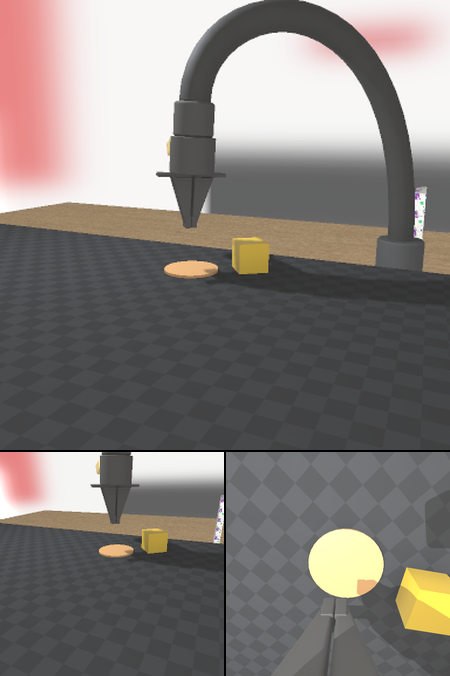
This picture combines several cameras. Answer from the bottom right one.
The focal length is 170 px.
(1) Find the distance between the cube near column 430, row 601 and the spot at pixel column 294, row 575. (in cm) Return JSON.
Solution: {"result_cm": 15.8}
(2) What's the additional depth of the spot at pixel column 426, row 632 compared with the cube near column 430, row 601? (in cm) Return JSON.
Solution: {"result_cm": 7.7}
(3) I'd like the distance from the camera to the spot at pixel column 294, row 575. (in cm) Return JSON.
Solution: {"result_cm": 21.9}
(4) Give the depth of the coaster near column 346, row 563 relative to the camera. (in cm) Return JSON.
Solution: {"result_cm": 20.0}
(5) Range to the spot at pixel column 293, row 534? (in cm) Return JSON.
Solution: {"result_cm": 19.6}
(6) Looking at this photo, what's the depth of the spot at pixel column 366, row 617? (in cm) Return JSON.
Solution: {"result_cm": 23.5}
(7) distance from camera to the spot at pixel column 284, row 555? (in cm) Return JSON.
Solution: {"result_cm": 20.9}
(8) please estimate depth for the spot at pixel column 366, row 569
(in cm) Return JSON.
Solution: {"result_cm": 20.1}
